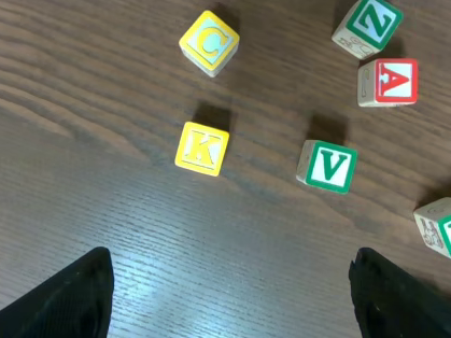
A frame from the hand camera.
[request] What distance is the yellow-faced cube near x=203, y=140 from the robot's fingertips? Roughly is fine. Tell me briefly.
[reply] Around 139 mm to the yellow-faced cube near x=203, y=140.
[request] What is the depth gap between the gripper fingertips and the red-faced cube near x=389, y=75, along the approach direction only? Roughly is fine. Tell me briefly.
[reply] 157 mm forward.
[request] What lateral offset separates the red-faced cube near x=389, y=75 from the gripper's fingertips? Roughly is fine. Tell me briefly.
[reply] Roughly 106 mm right for the red-faced cube near x=389, y=75.
[request] Per the end effector's camera, does it need to go up or down to point at the red-faced cube near x=389, y=75? Tell me briefly.
[reply] Shift up, then it points at the red-faced cube near x=389, y=75.
